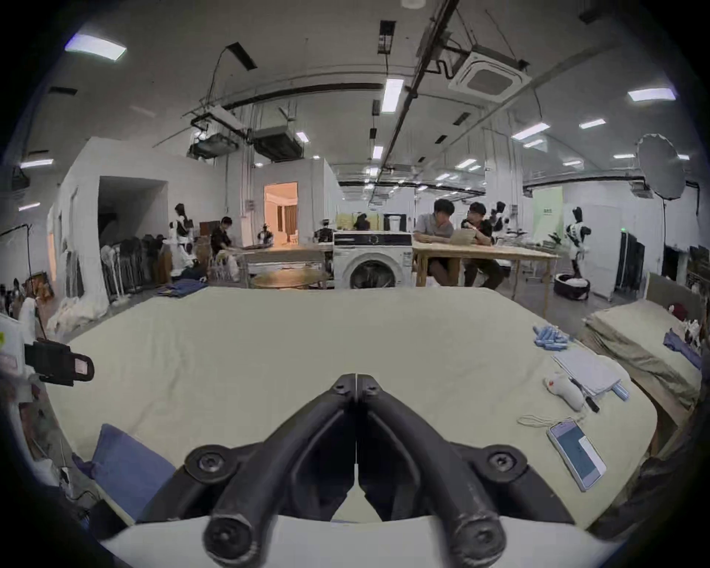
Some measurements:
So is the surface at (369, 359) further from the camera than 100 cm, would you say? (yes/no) no
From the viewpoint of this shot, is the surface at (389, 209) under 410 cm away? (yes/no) no
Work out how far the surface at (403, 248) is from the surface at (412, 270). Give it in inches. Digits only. 7.6
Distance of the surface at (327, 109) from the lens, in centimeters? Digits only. 572.8
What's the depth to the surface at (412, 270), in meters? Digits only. 1.582
